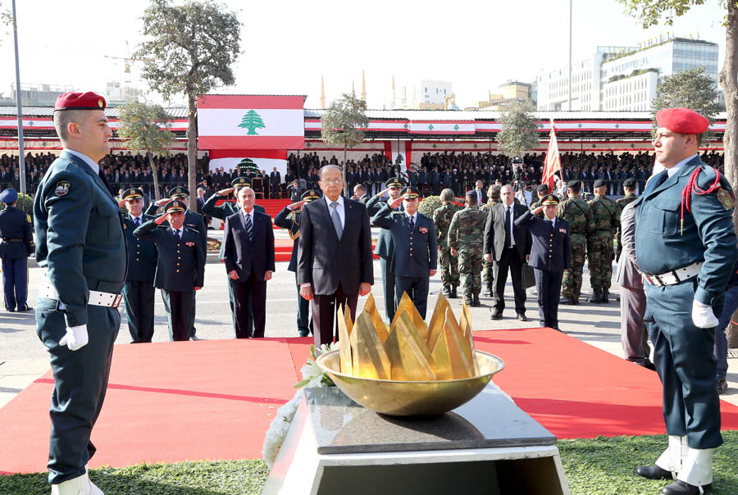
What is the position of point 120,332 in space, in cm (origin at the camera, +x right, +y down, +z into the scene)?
(-321, 110, 842)

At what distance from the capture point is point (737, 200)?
22.6ft

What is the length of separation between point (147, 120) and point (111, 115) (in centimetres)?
794

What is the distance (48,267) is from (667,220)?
121 inches

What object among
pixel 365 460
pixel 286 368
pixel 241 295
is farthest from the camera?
pixel 241 295

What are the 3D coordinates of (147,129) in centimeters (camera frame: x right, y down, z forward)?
(-836, -444, 2450)

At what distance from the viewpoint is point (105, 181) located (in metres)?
3.41

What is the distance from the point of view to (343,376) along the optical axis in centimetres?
240

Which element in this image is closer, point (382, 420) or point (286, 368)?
point (382, 420)

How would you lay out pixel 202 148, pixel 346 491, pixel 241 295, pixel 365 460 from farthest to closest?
pixel 202 148 → pixel 241 295 → pixel 346 491 → pixel 365 460

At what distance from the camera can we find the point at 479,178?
3008cm

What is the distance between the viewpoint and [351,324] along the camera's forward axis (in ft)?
9.19

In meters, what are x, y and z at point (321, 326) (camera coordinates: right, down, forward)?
(-0.43, 0.71, 5.79)

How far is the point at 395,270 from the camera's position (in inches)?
310

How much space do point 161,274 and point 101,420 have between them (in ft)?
9.16

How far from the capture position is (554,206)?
8.66m

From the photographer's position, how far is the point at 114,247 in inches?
127

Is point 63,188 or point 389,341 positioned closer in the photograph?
point 389,341

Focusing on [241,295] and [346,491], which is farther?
[241,295]

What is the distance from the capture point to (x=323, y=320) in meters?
5.80

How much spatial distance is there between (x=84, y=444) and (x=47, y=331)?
560 mm

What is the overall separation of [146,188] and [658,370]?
85.2 ft

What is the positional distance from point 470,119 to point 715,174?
31036 mm
